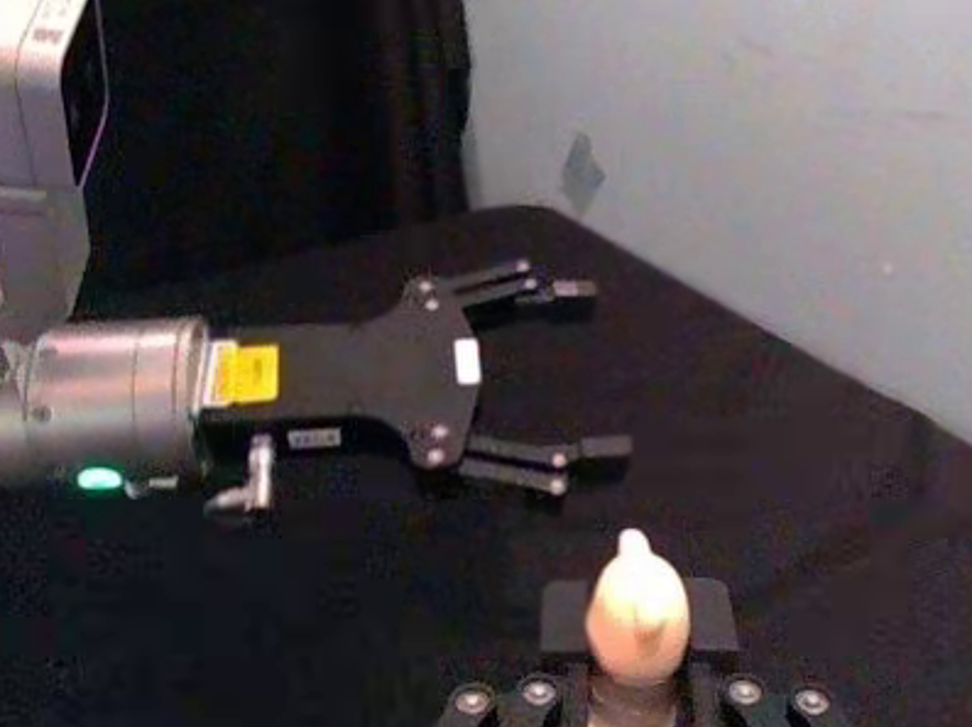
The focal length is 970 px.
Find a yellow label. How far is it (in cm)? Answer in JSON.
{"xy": [248, 365], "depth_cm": 34.2}
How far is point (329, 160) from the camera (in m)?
0.963
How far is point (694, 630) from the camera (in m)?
0.145
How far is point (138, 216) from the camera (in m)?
0.888
